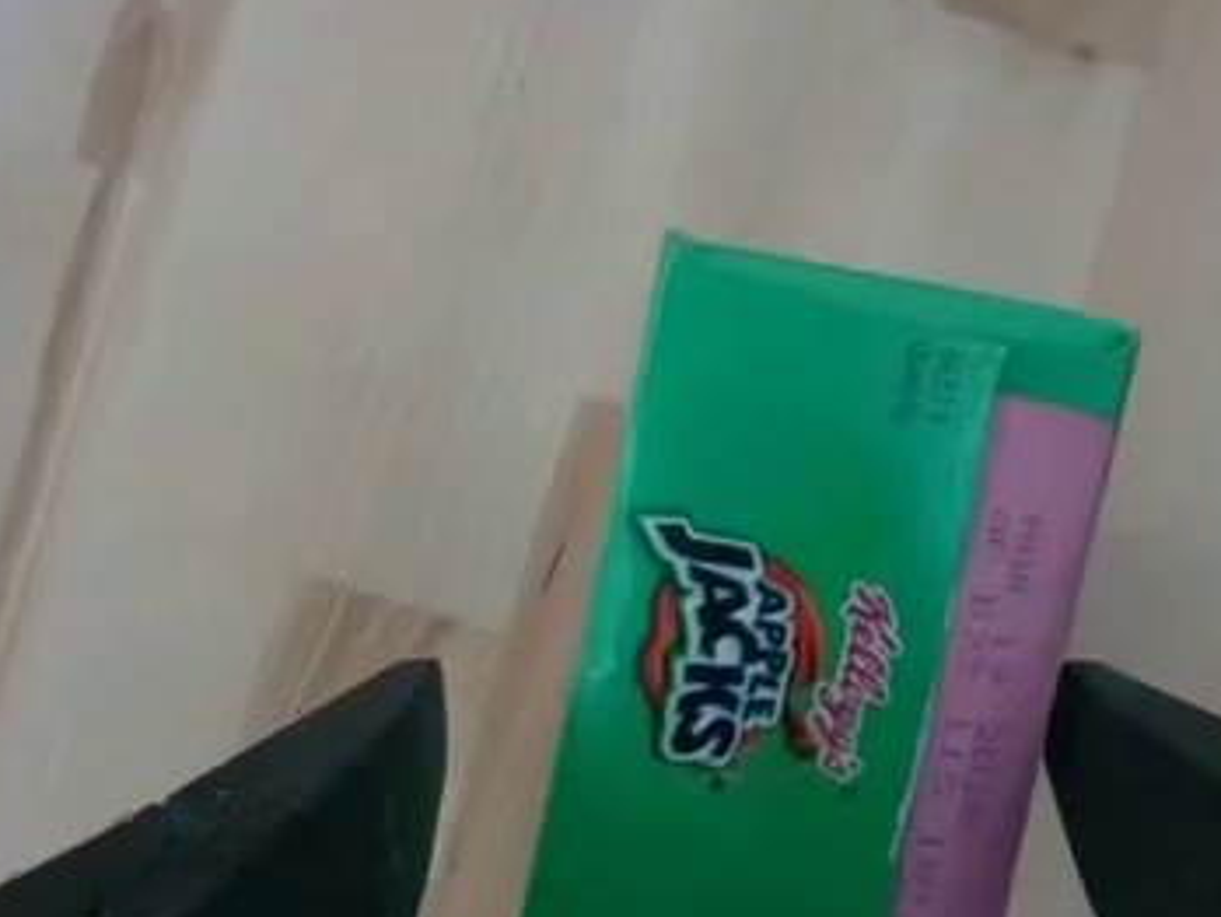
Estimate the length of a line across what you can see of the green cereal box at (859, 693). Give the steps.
True size ≈ 4.0 cm
Edge pixels: (590, 633), (1041, 734)
Apparent size = √((1041 − 590)² + (734 − 633)²) = 462 px
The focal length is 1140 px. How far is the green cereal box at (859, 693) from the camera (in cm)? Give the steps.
Distance from the camera = focal length × true size ÷ apparent size = 1140 × 4.0 ÷ 462 = 9.9 cm
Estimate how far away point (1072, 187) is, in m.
0.22
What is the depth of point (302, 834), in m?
0.07
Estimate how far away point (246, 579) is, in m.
0.22
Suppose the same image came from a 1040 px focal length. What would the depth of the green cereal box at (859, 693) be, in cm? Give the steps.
Distance from the camera = focal length × true size ÷ apparent size = 1040 × 4.0 ÷ 462 = 9.0 cm
